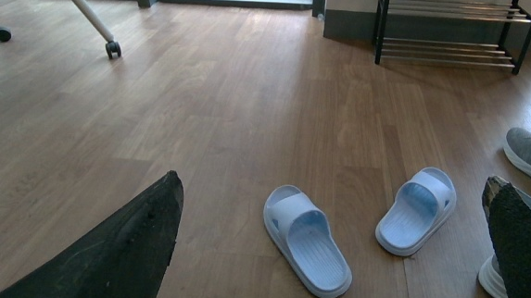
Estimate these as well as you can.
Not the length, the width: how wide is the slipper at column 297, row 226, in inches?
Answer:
3.7
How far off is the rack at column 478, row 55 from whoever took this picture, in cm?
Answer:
131.3
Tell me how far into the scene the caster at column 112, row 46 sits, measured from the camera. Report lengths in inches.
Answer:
52.9
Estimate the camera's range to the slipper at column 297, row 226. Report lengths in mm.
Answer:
663
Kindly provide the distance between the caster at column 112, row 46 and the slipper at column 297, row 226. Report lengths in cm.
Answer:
105.2
